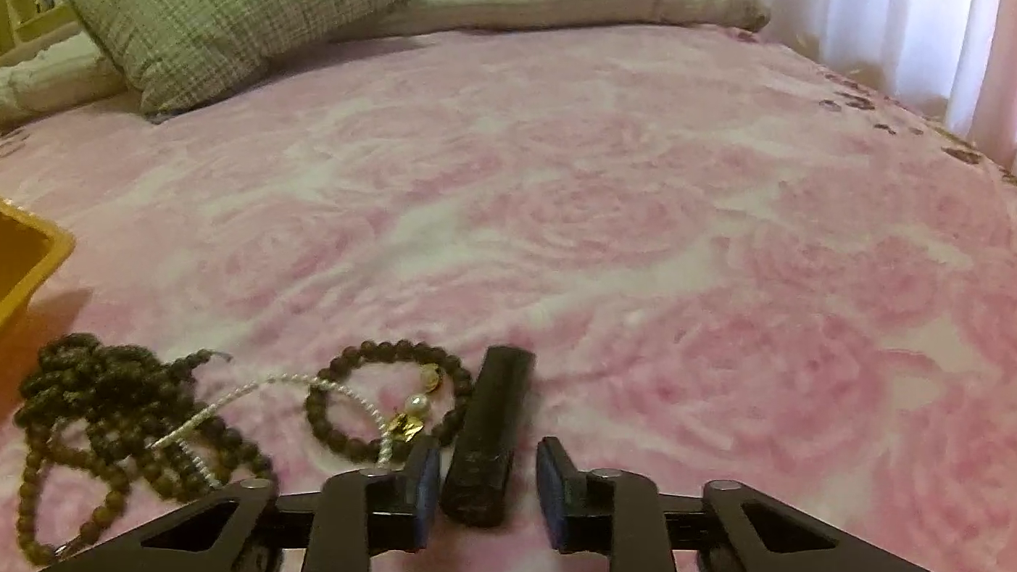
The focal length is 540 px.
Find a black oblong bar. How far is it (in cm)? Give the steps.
Location: (489, 420)
Opposite edges: (459, 430), (516, 441)
Span in the image = √((516 - 459)² + (441 - 430)²) = 58 px
True span ≈ 1.8 cm
Depth = focal length × true span / span in the image = 540 × 1.8 / 58 = 16.8 cm
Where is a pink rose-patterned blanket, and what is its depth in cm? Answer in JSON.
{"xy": [634, 225], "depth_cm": 30.3}
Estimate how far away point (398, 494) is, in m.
0.093
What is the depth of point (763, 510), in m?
0.078
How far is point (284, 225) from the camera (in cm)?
31.9
